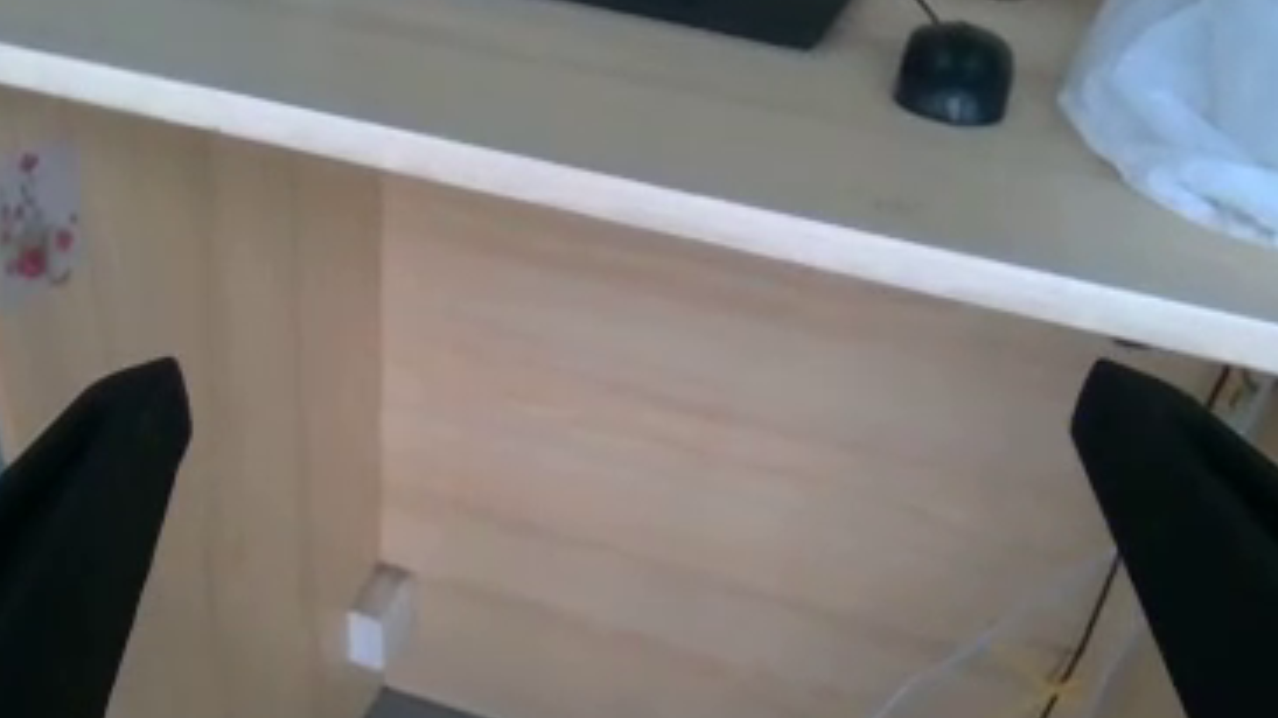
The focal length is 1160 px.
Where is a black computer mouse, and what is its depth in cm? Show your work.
Location: (957, 68)
Edges: (906, 61), (1011, 87)
Size in pixels = sqrt((1011 - 906)**2 + (87 - 61)**2) = 108 px
Actual size ~ 4.9 cm
Distance = focal length * actual size / size in pixels = 1160 * 4.9 / 108 = 52.6 cm
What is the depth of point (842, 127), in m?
0.514
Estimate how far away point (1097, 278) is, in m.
0.418
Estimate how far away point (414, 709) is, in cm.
142.7
